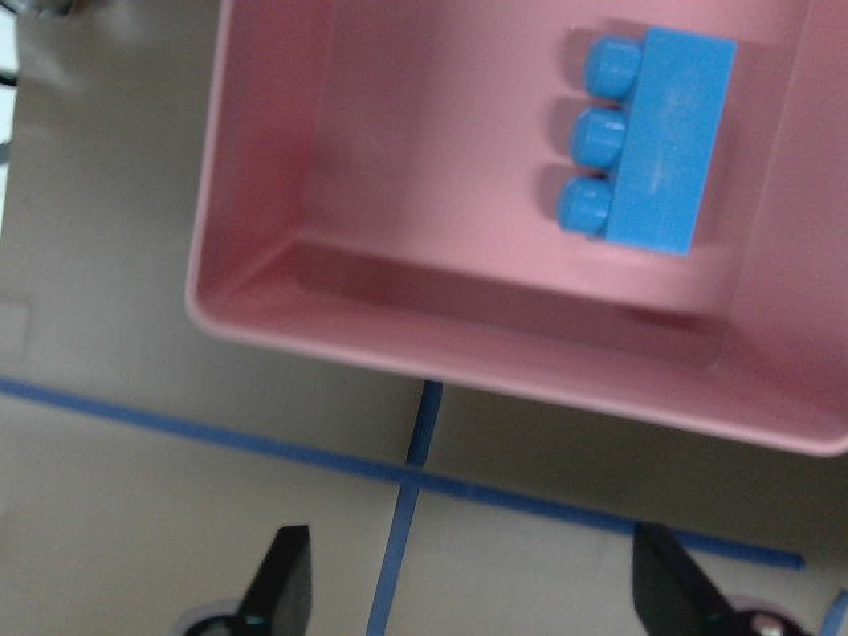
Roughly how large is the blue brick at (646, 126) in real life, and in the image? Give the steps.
Actual size ≈ 9.1 cm
Edge pixels: (624, 243), (666, 29)
Size in the image = √((666 - 624)² + (243 - 29)²) = 218 px
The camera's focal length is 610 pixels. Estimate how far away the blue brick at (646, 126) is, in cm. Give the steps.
Depth = focal length × actual size / size in the image = 610 × 9.1 / 218 = 25.5 cm
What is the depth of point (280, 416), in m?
0.321
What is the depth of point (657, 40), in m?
0.259
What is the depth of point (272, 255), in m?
0.287
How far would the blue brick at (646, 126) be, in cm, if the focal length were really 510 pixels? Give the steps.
Depth = focal length × actual size / size in the image = 510 × 9.1 / 218 = 21.3 cm
